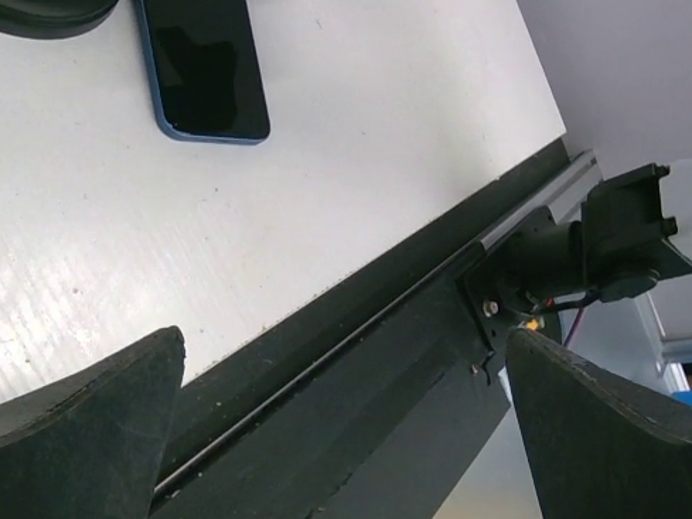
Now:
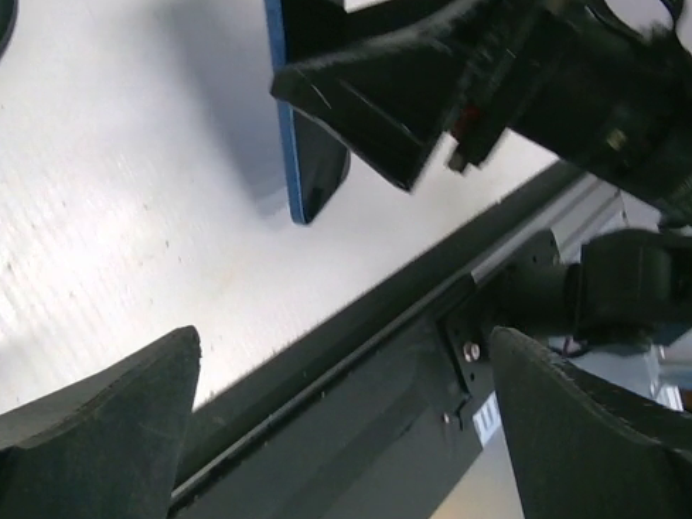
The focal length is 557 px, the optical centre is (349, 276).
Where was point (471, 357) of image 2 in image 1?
[491, 313]
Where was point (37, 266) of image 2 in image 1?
[107, 199]
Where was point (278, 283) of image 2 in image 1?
[313, 234]
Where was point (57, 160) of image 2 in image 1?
[119, 109]
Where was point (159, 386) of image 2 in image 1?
on the gripper
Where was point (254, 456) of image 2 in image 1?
[305, 390]
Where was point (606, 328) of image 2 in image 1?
[614, 268]
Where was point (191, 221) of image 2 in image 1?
[235, 172]
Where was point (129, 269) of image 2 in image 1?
[185, 209]
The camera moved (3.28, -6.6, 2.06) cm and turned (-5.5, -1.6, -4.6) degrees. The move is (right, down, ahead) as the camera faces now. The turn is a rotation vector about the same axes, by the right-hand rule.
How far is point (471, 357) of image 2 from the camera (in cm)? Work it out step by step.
In image 1: (491, 313)
Lens distortion: small
Without the rotation = (491, 313) rotated by (5.5, 1.6, 4.6) degrees = (506, 272)
Shift in y = 272 - 357 = -85 px
Pixels from centre = 272 - 276 = -4 px
Depth = (focal length * move down - pixels from centre * move ahead) / shift = (557 * (-6.6) - (-4) * 2.06) / (-85) = (-3676.2 - (-8.24)) / (-85) = -3667.96 / (-85) = 43.2 cm
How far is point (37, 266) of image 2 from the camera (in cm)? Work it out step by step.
In image 1: (107, 199)
Lens distortion: small
Without the rotation = (107, 199) rotated by (5.5, 1.6, 4.6) degrees = (130, 126)
Shift in y = 126 - 266 = -140 px
Pixels from centre = 126 - 276 = -150 px
Depth = (focal length * move down - pixels from centre * move ahead) / shift = (557 * (-6.6) - (-150) * 2.06) / (-140) = (-3676.2 - (-309)) / (-140) = -3367.2 / (-140) = 24.1 cm
